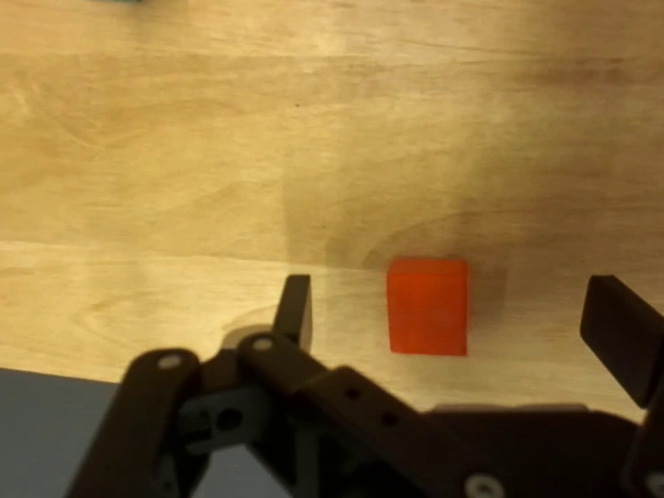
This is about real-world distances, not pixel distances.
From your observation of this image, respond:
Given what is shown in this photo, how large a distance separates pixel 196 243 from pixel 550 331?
0.143 meters

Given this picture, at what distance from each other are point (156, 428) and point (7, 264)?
0.623 feet

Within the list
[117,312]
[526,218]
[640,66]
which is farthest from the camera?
[117,312]

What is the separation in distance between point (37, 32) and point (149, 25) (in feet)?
0.147

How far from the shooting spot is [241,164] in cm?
19.1

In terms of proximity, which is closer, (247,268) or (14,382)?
(247,268)

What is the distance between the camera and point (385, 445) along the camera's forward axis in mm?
78

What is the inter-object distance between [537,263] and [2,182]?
21.8 centimetres

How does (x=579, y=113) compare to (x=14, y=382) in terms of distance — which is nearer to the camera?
(x=579, y=113)

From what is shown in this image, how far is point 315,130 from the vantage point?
17.9 centimetres

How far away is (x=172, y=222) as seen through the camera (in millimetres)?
208

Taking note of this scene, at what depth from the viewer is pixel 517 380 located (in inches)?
7.73

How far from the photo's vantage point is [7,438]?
28.6 cm

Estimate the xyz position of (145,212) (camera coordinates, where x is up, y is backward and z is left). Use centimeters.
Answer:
(1.5, -20.9, 7.5)

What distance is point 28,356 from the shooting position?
0.847 ft

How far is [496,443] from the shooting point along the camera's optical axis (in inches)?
3.30

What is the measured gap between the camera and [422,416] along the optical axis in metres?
0.085

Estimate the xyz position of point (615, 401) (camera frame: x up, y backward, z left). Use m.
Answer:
(-0.059, -0.189, -0.109)

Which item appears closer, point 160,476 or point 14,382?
point 160,476

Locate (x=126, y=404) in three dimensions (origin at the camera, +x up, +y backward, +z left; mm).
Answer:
(-29, -95, 38)

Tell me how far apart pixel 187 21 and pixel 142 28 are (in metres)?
0.017

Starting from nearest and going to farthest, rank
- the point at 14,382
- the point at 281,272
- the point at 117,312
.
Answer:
the point at 281,272
the point at 117,312
the point at 14,382

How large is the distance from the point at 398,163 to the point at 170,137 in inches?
3.39
